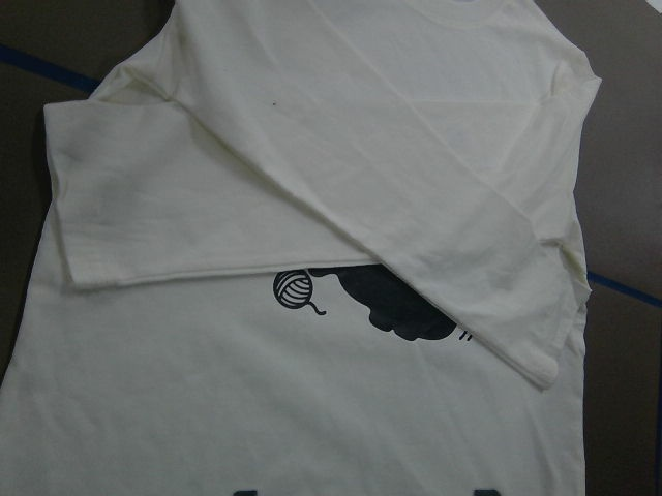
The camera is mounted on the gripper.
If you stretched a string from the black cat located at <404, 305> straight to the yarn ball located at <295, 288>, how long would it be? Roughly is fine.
10cm
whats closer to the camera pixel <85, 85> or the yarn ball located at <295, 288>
pixel <85, 85>
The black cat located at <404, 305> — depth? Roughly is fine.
39cm
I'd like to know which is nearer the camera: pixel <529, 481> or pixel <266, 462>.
pixel <266, 462>
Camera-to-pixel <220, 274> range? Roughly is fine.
32cm
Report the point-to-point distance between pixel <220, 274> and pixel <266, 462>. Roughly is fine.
13cm
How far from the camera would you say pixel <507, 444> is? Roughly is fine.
43cm
